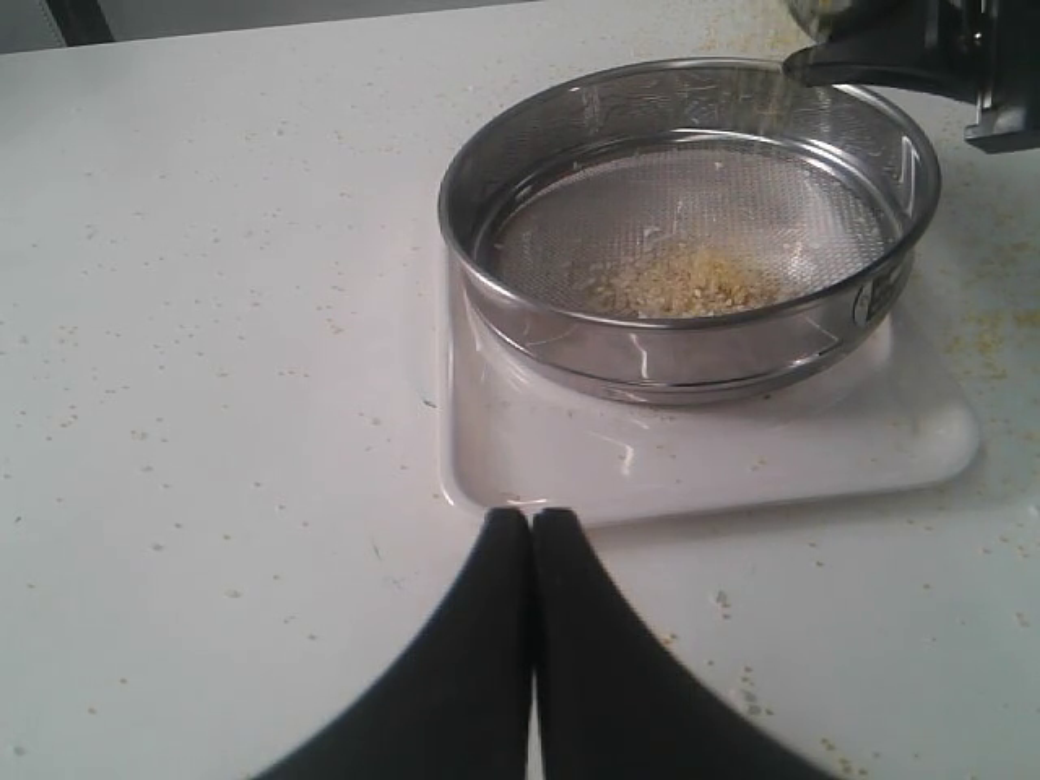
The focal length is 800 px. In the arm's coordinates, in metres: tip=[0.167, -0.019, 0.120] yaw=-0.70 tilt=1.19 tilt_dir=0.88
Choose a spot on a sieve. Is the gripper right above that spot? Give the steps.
Sieve: at (681, 348)
Spot straight below the gripper: below the picture
Error right in the picture ≈ 0.053 m
Error up in the picture ≈ 0.142 m
Picture right, in the arm's axes = (cos(yaw), sin(yaw)) = (cos(-0.70), sin(-0.70)) = (0.765, -0.644)
Picture up, in the arm's axes = (-sin(yaw), cos(yaw)) = (0.644, 0.765)
Move = error right × picture right + error up × picture up = 0.053 × (0.765, -0.644) + 0.142 × (0.644, 0.765) = (0.132, 0.074) m
New position = tip + move = (0.167, -0.019) + (0.132, 0.074) = (0.299, 0.055) m
Distance to move = √(0.132² + 0.074²) = 0.151 m
Lined up (within 0.02 m)? 0.151 ≥ 0.02, so no
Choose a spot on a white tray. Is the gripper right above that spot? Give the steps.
White tray: at (681, 465)
Spot straight below the gripper: below the picture
Error right in the picture ≈ 0.055 m
Error up in the picture ≈ 0.124 m
Picture right, in the arm's axes = (cos(yaw), sin(yaw)) = (cos(-0.70), sin(-0.70)) = (0.765, -0.644)
Picture up, in the arm's axes = (-sin(yaw), cos(yaw)) = (0.644, 0.765)
Move = error right × picture right + error up × picture up = 0.055 × (0.765, -0.644) + 0.124 × (0.644, 0.765) = (0.122, 0.059) m
New position = tip + move = (0.167, -0.019) + (0.122, 0.059) = (0.289, 0.040) m
Distance to move = √(0.122² + 0.059²) = 0.136 m
Lined up (within 0.02 m)? 0.136 ≥ 0.02, so no
